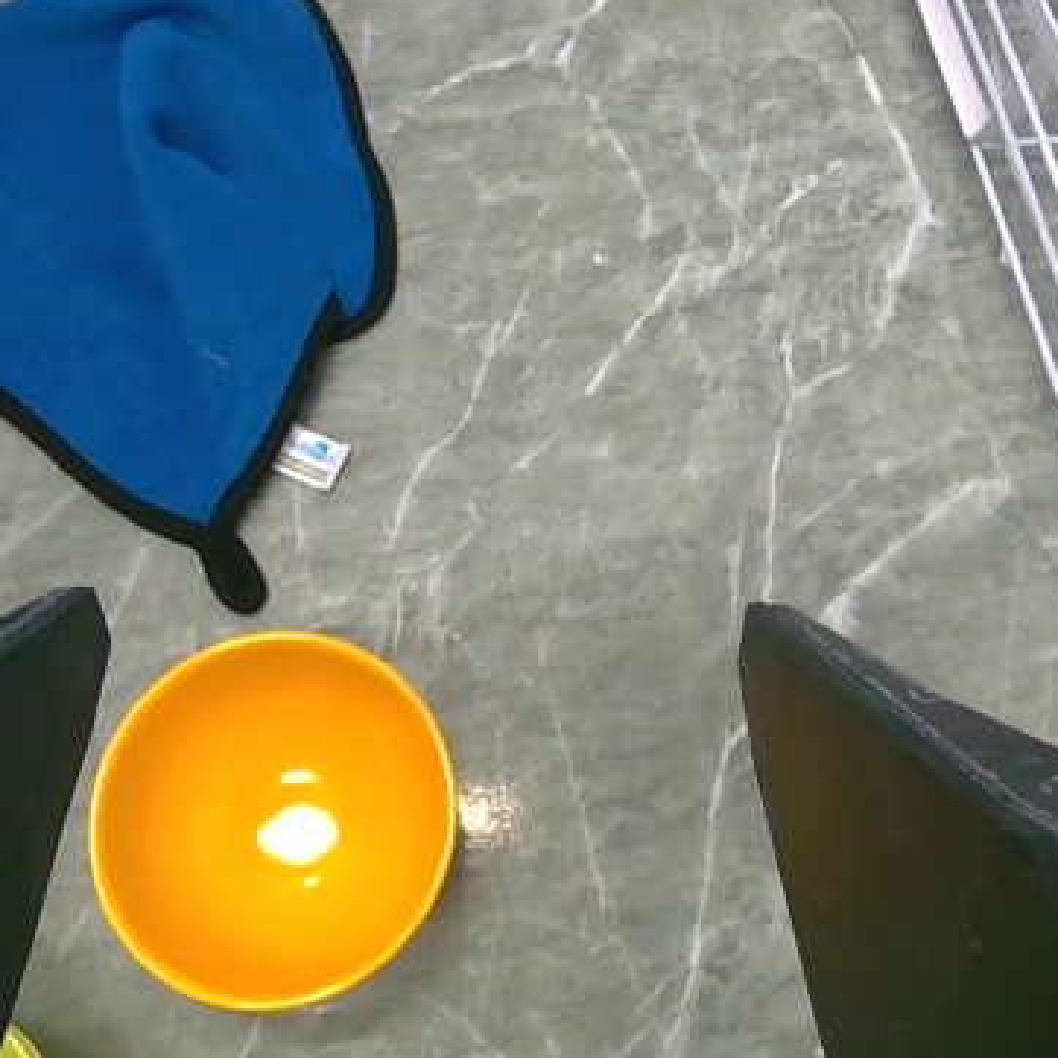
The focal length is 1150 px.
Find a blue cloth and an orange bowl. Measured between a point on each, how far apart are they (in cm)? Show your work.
Blue cloth: at (112, 200), depth ≈ 50.4 cm
Orange bowl: at (276, 784), depth ≈ 38.6 cm
Gap in the image plane ≈ 24.5 cm
Depth gap = 50.4 - 38.6 = 11.8 cm
Straight-line distance = √(gap in the image plane² + depth gap²) = √(24.5² + 11.8²) = 27.2 cm
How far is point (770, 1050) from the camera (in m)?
0.366
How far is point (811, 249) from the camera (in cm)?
49.5
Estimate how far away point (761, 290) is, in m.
0.486
